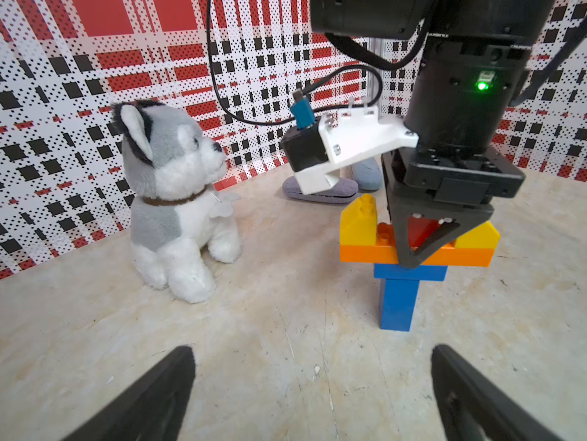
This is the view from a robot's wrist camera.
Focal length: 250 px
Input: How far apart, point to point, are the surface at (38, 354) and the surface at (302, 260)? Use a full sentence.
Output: A straight line from the surface at (38, 354) to the surface at (302, 260) would be 337mm long.
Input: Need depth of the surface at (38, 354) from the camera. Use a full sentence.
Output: The surface at (38, 354) lies at roughly 317mm from the camera.
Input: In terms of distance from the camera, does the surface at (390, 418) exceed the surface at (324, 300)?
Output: no
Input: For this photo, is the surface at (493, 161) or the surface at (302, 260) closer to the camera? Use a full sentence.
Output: Weighing the surface at (493, 161) against the surface at (302, 260) for camera distance, the nearer is the surface at (493, 161).
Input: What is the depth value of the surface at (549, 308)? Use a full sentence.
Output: Relative to the camera, the surface at (549, 308) sits at a depth of 266mm.
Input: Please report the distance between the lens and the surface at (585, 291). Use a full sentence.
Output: Relative to the camera, the surface at (585, 291) sits at a depth of 274mm.
